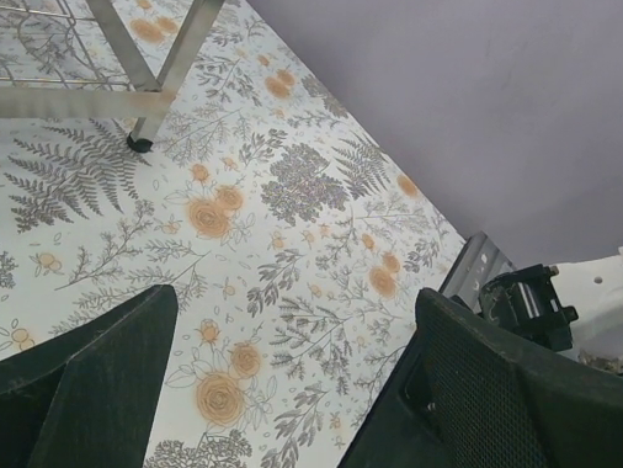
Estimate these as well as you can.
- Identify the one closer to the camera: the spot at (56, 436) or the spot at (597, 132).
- The spot at (56, 436).
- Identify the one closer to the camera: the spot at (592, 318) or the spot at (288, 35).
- The spot at (592, 318).
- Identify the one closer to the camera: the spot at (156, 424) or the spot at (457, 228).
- The spot at (156, 424).
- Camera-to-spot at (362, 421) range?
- I'd say 43.8 cm.
